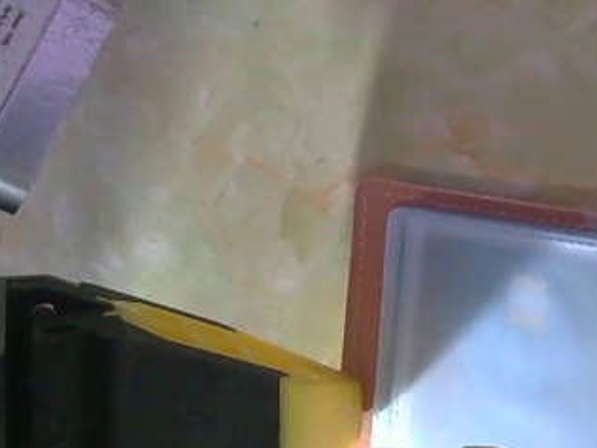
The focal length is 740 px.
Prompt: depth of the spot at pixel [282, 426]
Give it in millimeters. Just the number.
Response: 152

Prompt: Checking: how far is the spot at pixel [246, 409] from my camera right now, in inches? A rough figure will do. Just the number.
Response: 6

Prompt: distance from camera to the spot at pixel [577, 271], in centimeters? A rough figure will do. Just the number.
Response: 14

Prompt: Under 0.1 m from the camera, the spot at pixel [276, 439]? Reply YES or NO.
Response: NO

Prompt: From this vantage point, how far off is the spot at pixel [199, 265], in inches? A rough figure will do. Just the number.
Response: 9

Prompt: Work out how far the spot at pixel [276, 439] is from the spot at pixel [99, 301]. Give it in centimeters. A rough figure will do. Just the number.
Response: 5

